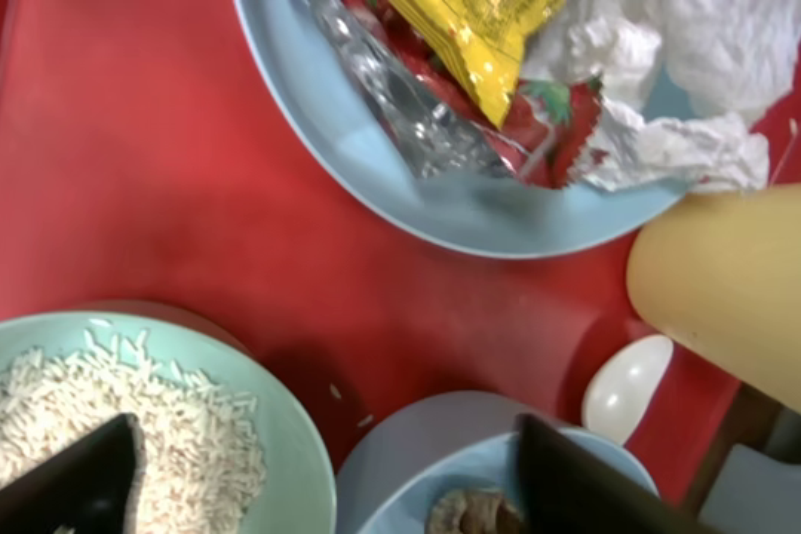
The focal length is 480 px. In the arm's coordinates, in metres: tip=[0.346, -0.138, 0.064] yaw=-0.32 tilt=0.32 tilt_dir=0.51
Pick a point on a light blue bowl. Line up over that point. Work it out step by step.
Light blue bowl: pixel (515, 221)
Spot straight below the gripper: (280, 322)
Offset right in the picture ≈ 0.078 m
Offset up in the picture ≈ 0.034 m
Picture right, in the arm's axes = (cos(yaw), sin(yaw)) = (cos(-0.32), sin(-0.32)) = (0.949, -0.315)
Picture up, in the arm's axes = (-sin(yaw), cos(yaw)) = (0.315, 0.949)
Move = offset right * picture right + offset up * picture up = 0.078 * (0.949, -0.315) + 0.034 * (0.315, 0.949) = (0.085, 0.008) m
Goal = tip + move = (0.346, -0.138) + (0.085, 0.008) = (0.431, -0.130) m
Distance to move = sqrt(0.085^2 + 0.008^2) = 0.085 m
Lined up before the move (within 0.02 m)? 0.085 >= 0.02, so no
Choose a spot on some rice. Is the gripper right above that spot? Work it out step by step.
Rice: pixel (57, 395)
Spot straight below the gripper: (280, 322)
Offset right in the picture ≈ -0.070 m
Offset up in the picture ≈ -0.018 m
Picture right, in the arm's axes = (cos(yaw), sin(yaw)) = (cos(-0.32), sin(-0.32)) = (0.949, -0.315)
Picture up, in the arm's axes = (-sin(yaw), cos(yaw)) = (0.315, 0.949)
Move = offset right * picture right + offset up * picture up = -0.070 * (0.949, -0.315) + (-0.018) * (0.315, 0.949) = (-0.072, 0.005) m
Goal = tip + move = (0.346, -0.138) + (-0.072, 0.005) = (0.274, -0.133) m
Distance to move = sqrt((-0.072)^2 + 0.005^2) = 0.072 m
Lined up (within 0.02 m)? 0.072 >= 0.02, so no
